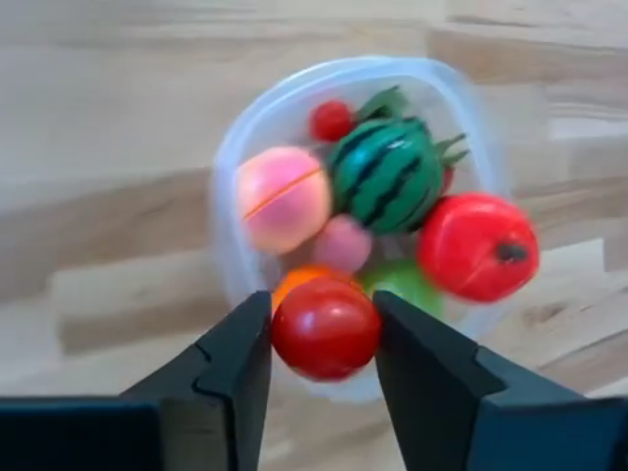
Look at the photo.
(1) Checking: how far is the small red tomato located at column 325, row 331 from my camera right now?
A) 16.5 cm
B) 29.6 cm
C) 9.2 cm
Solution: C)
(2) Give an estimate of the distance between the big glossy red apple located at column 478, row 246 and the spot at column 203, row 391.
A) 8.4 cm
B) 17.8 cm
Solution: B)
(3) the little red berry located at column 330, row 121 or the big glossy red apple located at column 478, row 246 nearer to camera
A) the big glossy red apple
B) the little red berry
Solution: A)
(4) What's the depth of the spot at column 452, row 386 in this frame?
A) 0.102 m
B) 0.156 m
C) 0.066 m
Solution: C)
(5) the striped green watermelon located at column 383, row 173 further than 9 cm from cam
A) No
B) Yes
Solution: B)
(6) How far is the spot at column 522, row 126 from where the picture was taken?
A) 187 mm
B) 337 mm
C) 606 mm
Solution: B)
